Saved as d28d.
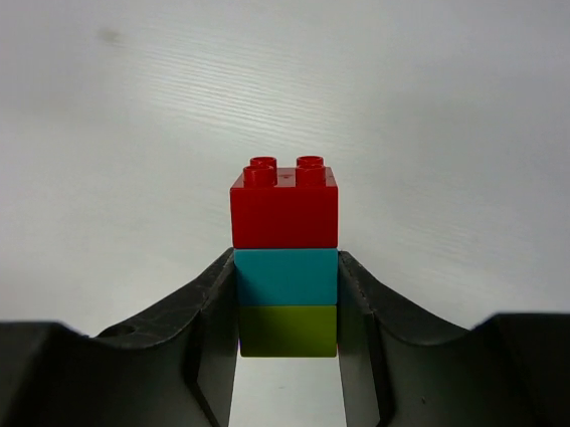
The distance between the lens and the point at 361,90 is 241 mm.
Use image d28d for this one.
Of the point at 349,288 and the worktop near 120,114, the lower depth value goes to the point at 349,288.
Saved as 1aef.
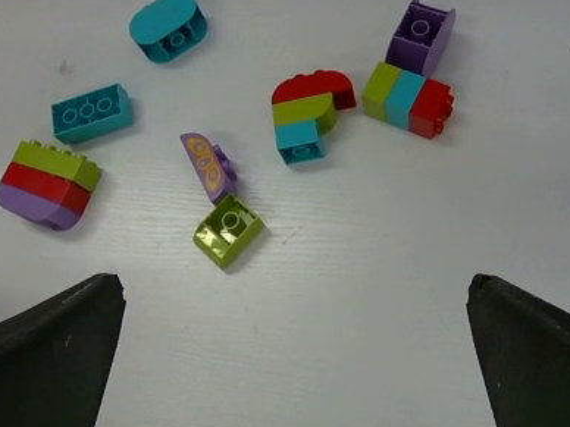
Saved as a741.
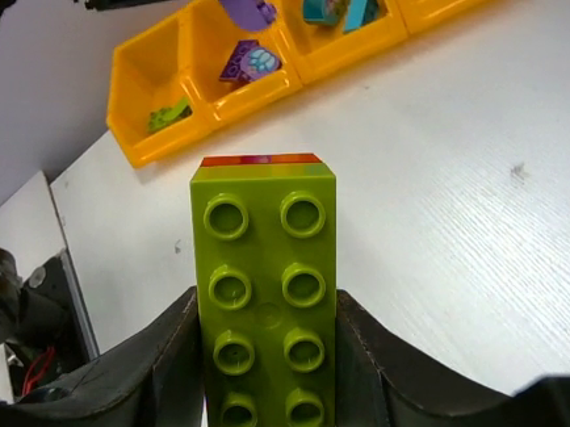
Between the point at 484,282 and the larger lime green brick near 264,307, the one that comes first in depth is the larger lime green brick near 264,307.
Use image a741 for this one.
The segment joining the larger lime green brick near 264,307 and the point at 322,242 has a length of 20 mm.
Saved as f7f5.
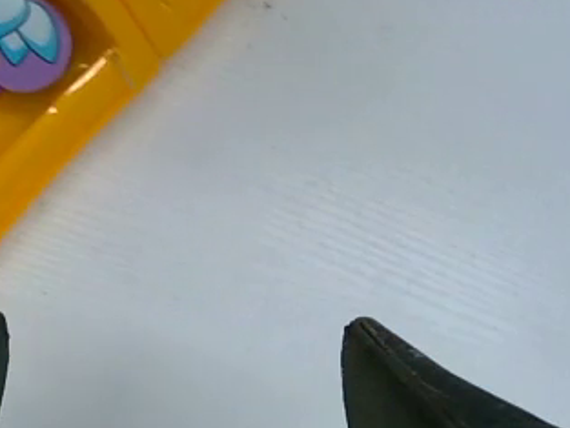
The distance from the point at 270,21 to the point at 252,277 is 122 mm.
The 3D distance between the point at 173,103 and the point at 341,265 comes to 115 mm.
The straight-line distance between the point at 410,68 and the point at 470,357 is 154 mm.
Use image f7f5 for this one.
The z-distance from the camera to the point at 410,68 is 364 mm.
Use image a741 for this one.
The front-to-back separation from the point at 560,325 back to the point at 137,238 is 253 mm.
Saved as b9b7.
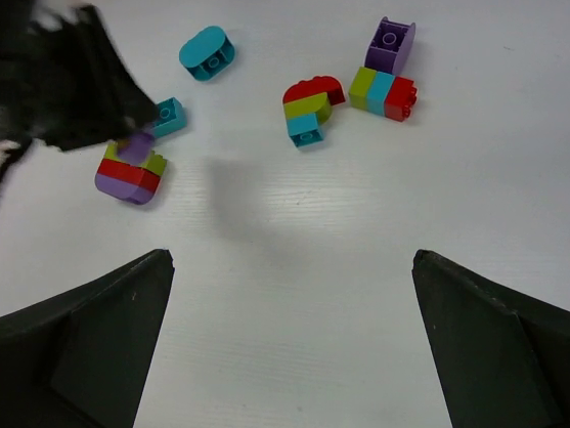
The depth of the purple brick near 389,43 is 407 mm.
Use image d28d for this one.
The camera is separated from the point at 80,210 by 271 mm.
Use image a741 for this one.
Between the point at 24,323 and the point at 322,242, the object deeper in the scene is the point at 24,323.
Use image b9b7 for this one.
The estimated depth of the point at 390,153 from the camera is 405 mm.
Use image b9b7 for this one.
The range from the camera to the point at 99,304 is 99 mm.
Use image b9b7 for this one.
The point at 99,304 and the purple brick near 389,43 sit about 396 mm from each other.
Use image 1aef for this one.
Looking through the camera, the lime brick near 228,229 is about 426 mm away.
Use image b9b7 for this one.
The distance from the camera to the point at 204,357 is 409 mm.
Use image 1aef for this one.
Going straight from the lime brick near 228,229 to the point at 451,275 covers 162 mm.
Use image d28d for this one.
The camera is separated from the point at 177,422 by 70 mm.
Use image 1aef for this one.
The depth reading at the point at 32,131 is 516 mm.
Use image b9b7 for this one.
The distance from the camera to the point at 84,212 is 493 mm.
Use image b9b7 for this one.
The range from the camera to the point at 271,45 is 476 mm.
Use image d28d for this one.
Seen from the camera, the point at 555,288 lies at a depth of 226 mm.
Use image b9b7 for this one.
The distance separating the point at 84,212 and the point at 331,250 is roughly 308 mm.
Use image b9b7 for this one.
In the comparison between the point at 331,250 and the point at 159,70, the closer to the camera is the point at 331,250.
